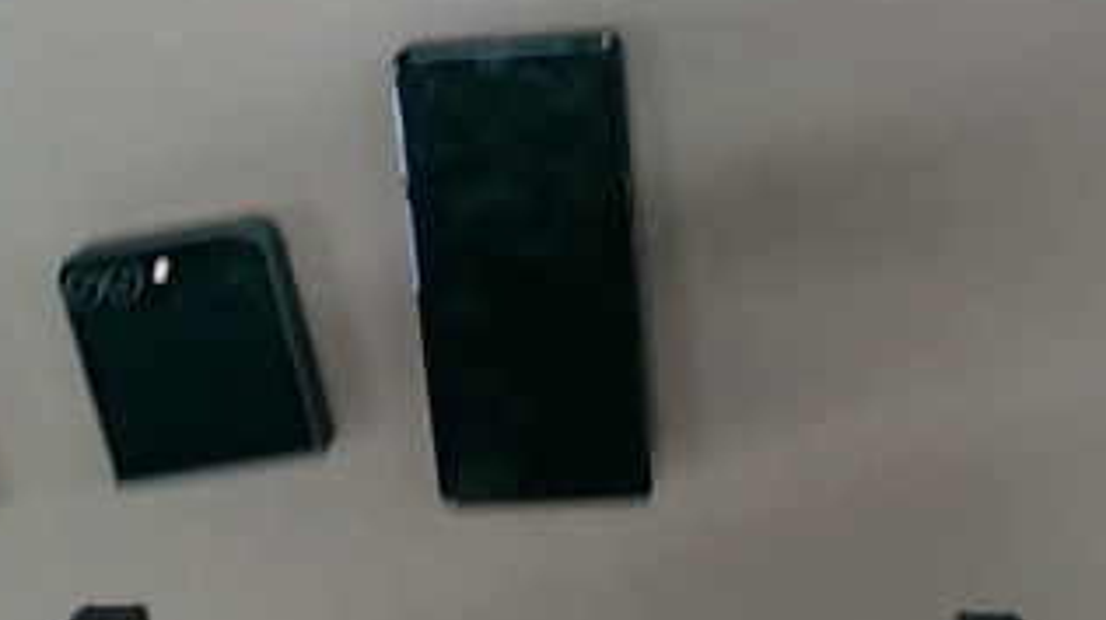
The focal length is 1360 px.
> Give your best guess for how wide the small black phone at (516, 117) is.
2.8 inches
